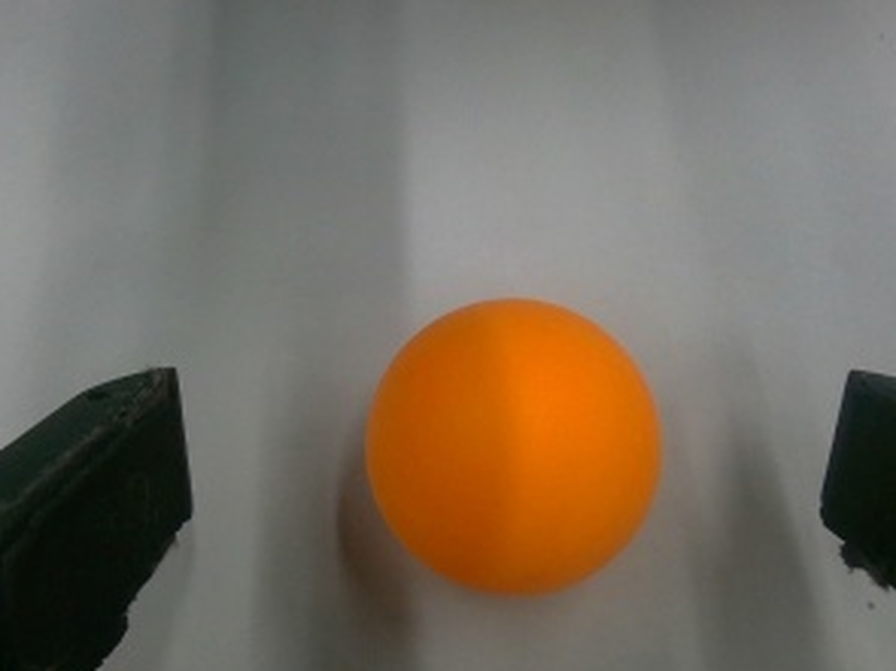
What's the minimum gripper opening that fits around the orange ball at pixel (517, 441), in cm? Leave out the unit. 3.8
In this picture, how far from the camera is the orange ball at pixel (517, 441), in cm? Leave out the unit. 7.7
